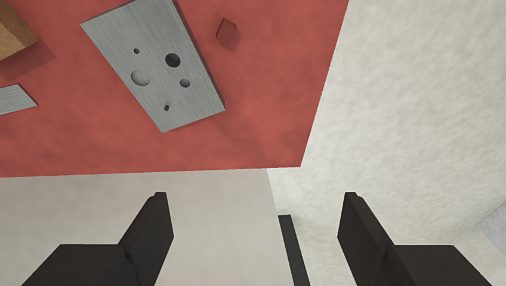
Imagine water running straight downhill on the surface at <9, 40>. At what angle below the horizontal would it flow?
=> 0 deg
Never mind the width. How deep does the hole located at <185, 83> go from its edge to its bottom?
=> 0.3 inches
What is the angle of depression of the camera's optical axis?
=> 49 deg
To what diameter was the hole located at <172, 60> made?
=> 0.7 inches
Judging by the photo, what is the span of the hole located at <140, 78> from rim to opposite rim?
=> 0.9 inches
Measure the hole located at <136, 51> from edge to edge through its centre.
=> 0.3 inches
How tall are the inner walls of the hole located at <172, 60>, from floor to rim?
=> 0.9 inches
